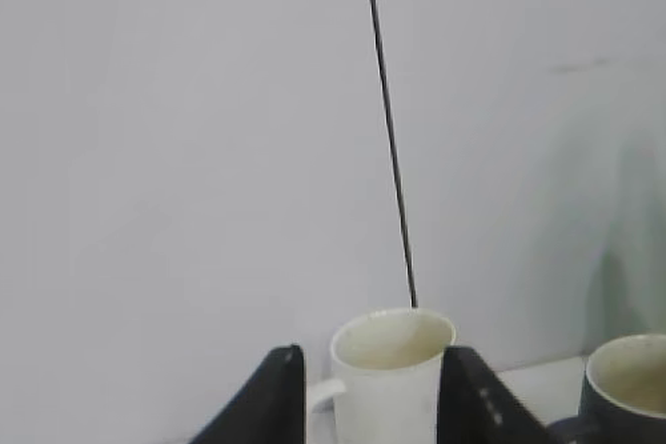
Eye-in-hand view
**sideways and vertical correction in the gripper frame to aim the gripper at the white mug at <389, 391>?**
1.6 centimeters to the right, then 15.3 centimeters down

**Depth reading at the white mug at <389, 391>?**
around 38.0 centimeters

